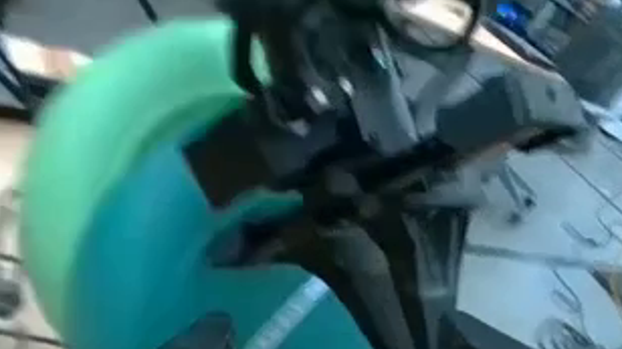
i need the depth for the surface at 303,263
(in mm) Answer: It's about 298 mm away.
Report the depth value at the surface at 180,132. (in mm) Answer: Estimated at 361 mm.
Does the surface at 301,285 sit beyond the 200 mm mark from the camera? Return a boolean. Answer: True
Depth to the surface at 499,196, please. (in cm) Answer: Somewhere near 360.5 cm.
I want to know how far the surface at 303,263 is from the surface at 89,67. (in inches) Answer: roughly 7.4 in
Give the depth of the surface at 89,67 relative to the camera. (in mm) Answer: Somewhere near 387 mm.
